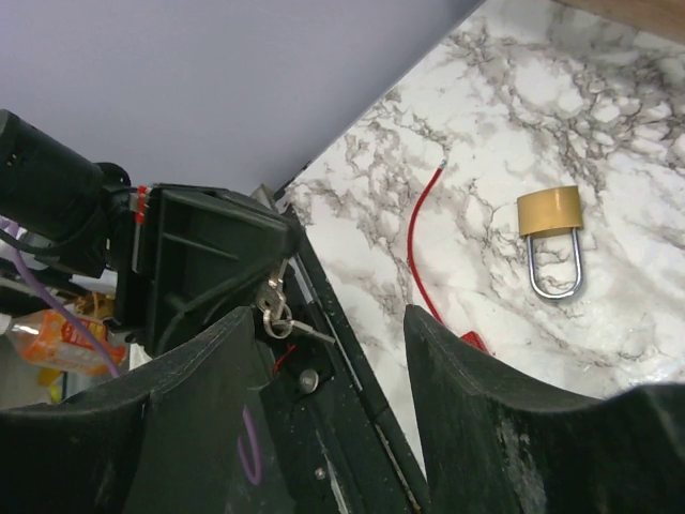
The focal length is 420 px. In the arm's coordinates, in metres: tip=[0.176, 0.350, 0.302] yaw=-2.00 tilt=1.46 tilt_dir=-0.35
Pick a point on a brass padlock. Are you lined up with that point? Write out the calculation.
Brass padlock: pixel (550, 211)
Going straight down, the gripper lands at: (529, 434)
Offset right in the image ≈ 0.070 m
Offset up in the image ≈ 0.190 m
Image right, in the arm's axes = (cos(yaw), sin(yaw)) = (cos(-2.00), sin(-2.00)) = (-0.416, -0.909)
Image up, in the arm's axes = (-sin(yaw), cos(yaw)) = (0.909, -0.416)
Move = offset right × image right + offset up × image up = 0.070 × (-0.416, -0.909) + 0.190 × (0.909, -0.416) = (0.144, -0.143) m
Target = tip + move = (0.176, 0.350) + (0.144, -0.143) = (0.320, 0.207) m
Distance to move = √(0.144² + (-0.143)²) = 0.203 m
Lined up (within 0.02 m)? 0.203 ≥ 0.02, so no
